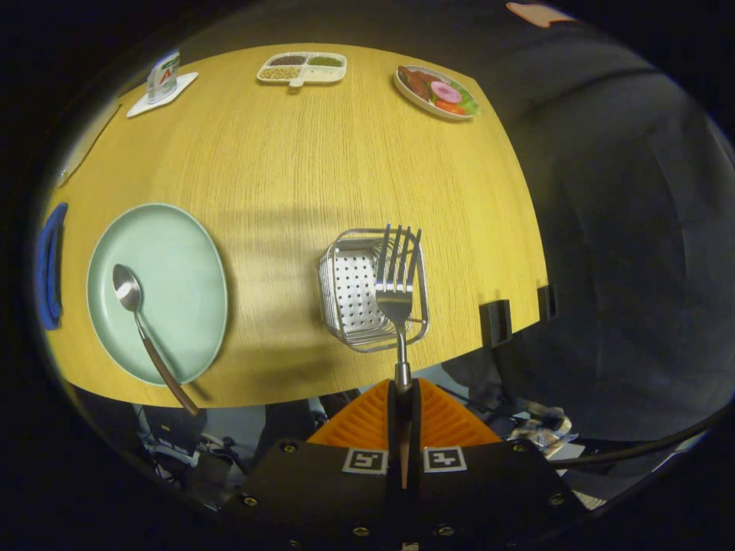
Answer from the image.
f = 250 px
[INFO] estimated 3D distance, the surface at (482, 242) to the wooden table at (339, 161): 10.3 inches
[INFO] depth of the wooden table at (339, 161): 11.9 inches
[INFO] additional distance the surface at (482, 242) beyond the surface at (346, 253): 4.1 inches
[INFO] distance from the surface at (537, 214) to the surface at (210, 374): 27.5 inches
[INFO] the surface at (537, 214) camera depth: 19.1 inches
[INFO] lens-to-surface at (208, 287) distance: 8.6 inches
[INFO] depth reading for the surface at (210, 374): 8.4 inches
